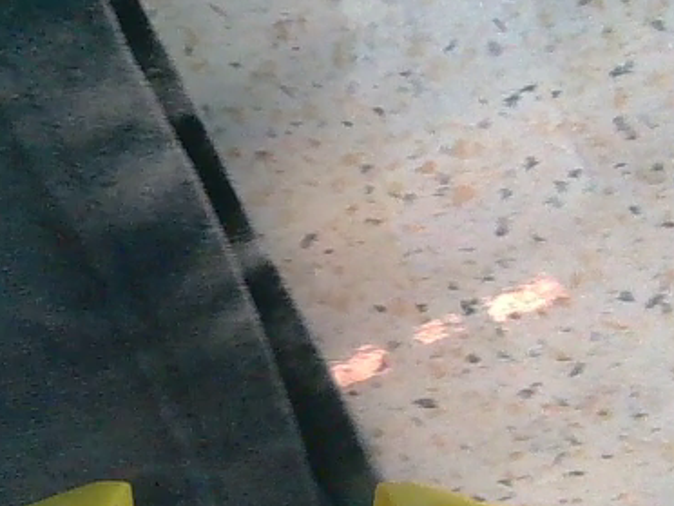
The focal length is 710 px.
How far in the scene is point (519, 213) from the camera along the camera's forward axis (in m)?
0.139

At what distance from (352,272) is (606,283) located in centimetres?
5.0

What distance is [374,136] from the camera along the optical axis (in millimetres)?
131

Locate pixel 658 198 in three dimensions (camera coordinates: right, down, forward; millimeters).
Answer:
(59, -10, 141)

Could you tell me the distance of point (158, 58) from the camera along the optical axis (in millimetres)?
119

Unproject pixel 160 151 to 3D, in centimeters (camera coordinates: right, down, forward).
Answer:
(-3.1, -1.8, 12.2)

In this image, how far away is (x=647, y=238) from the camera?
5.65 inches

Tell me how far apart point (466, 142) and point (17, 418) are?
0.331 ft

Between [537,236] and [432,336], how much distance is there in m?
0.028

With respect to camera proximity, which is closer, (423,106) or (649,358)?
(423,106)

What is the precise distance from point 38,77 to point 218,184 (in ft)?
0.118

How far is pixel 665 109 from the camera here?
13.5cm

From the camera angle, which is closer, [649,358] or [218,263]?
[218,263]

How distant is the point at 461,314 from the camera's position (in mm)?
145

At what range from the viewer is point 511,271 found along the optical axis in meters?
0.143

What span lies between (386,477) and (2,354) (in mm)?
85

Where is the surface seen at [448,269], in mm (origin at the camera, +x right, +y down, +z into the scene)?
(21, 3, 141)

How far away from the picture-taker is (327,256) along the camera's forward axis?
0.138m

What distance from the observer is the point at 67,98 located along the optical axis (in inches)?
4.56

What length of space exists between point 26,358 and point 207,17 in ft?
0.236
